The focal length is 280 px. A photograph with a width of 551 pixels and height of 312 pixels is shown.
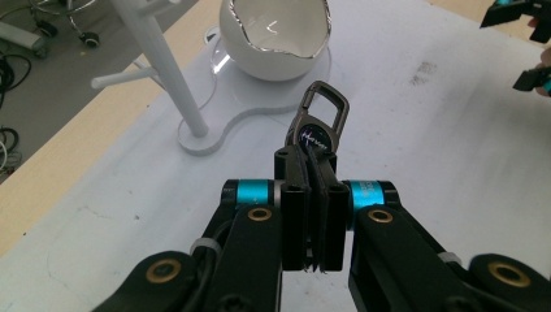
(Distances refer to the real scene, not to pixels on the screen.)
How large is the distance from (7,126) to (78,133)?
1032mm

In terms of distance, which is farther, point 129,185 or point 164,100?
point 164,100

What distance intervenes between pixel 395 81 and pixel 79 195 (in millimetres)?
431

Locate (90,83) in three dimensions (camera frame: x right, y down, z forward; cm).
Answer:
(-76.4, -29.8, 115.4)

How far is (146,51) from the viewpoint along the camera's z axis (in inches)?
8.22

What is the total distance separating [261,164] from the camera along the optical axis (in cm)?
34.4

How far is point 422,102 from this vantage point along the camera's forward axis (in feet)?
1.250

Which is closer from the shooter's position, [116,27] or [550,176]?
[550,176]

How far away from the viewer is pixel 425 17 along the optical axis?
1.456 ft

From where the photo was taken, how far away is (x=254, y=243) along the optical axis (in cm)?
6.3

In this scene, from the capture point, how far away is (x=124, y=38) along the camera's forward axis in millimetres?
1249

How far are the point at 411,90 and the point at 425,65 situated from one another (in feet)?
0.173

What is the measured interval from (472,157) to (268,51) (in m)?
0.282

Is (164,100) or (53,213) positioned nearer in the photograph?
(53,213)

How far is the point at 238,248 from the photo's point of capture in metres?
0.061

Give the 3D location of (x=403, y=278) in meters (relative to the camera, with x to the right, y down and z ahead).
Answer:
(0.024, 0.023, 0.053)

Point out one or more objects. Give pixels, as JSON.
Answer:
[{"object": "grey metal carabiner clip", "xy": [322, 113]}]

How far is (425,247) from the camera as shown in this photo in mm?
61
